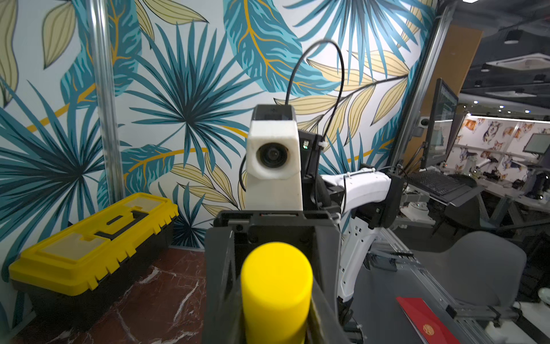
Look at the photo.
Work out how far the spot at 69,116 is from the camera's viewpoint. Round it.
Answer:
21 inches
Distance to the spot at 394,153 exceeds distance to the spot at 354,209 by how much? Round it.
Answer:
10 inches
How far away from the viewer does the spot at 239,214 sit? Round it.
Answer:
7 inches
How far does the spot at 439,294 lie from the point of view of this shot? Round it.
Answer:
29 inches
